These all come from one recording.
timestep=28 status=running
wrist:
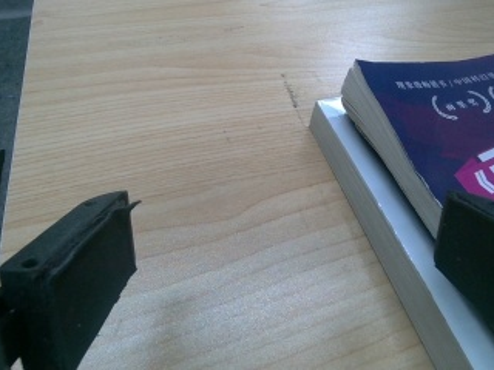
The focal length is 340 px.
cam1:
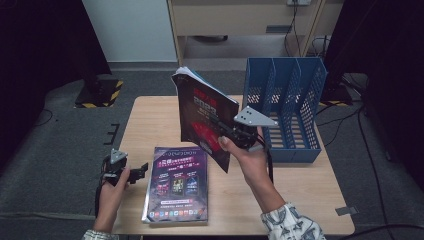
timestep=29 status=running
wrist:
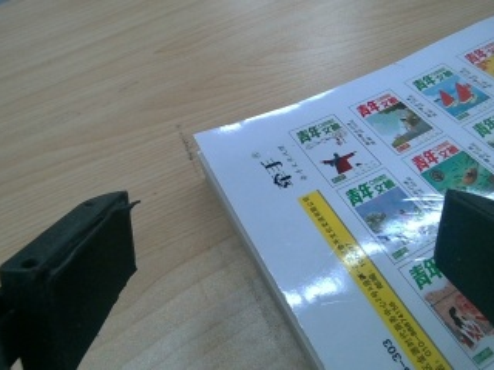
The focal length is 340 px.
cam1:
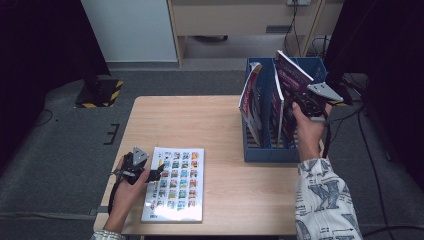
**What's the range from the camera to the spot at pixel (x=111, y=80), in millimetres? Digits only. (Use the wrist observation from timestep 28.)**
197

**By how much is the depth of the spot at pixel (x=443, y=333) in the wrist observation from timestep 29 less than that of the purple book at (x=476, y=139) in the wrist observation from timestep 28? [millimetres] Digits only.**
33

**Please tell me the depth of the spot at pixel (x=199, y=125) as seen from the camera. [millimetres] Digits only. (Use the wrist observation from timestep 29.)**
193

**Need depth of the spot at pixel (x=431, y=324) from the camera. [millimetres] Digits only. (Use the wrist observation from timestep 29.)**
104

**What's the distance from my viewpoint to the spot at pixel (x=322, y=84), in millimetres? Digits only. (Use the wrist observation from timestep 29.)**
199

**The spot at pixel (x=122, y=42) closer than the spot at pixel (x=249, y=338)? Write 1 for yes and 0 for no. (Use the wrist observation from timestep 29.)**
0

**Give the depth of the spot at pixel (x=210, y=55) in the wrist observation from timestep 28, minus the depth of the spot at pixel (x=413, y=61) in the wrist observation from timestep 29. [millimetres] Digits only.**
41

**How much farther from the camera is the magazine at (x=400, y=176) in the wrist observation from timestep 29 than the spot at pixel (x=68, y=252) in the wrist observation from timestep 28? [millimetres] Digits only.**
72

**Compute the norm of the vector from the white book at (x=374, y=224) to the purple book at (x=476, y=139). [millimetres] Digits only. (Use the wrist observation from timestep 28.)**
53

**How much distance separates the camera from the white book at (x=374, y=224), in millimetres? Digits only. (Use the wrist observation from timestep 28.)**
139

